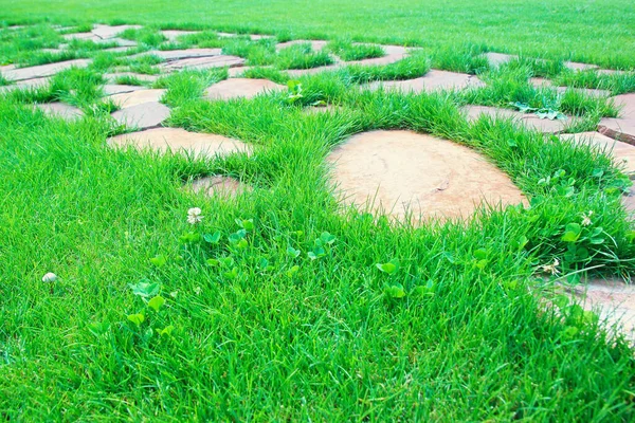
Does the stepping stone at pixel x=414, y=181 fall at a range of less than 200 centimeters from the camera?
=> Yes.
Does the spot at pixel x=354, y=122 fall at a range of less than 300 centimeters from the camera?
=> Yes.
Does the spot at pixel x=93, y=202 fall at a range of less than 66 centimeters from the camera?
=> No.
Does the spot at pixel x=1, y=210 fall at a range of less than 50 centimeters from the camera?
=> No.
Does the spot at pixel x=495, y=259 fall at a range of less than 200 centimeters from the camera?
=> Yes.
